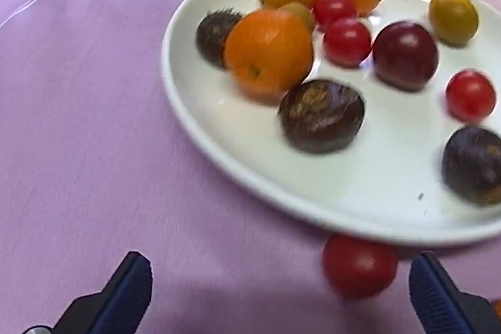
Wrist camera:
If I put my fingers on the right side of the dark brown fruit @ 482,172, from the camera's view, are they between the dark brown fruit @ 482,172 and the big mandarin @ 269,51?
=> no
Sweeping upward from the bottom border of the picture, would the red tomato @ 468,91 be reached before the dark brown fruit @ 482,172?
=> no
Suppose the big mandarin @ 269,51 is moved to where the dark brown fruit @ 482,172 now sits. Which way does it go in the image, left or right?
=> right
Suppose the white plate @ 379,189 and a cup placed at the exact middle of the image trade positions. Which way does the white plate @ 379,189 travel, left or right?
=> left
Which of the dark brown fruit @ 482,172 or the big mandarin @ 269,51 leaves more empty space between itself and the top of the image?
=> the dark brown fruit
